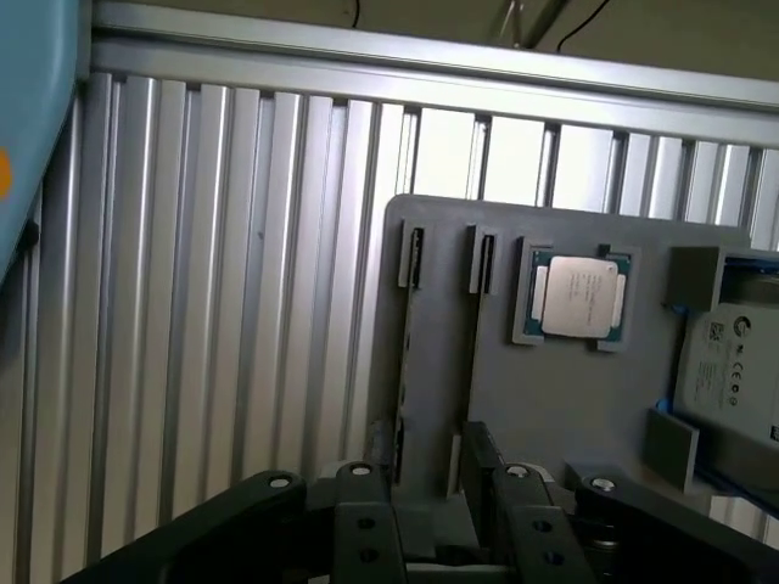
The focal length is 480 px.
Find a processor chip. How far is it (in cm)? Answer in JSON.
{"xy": [579, 295], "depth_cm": 25.4}
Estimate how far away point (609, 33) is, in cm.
109.6
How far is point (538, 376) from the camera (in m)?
0.271
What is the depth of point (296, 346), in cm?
27.3
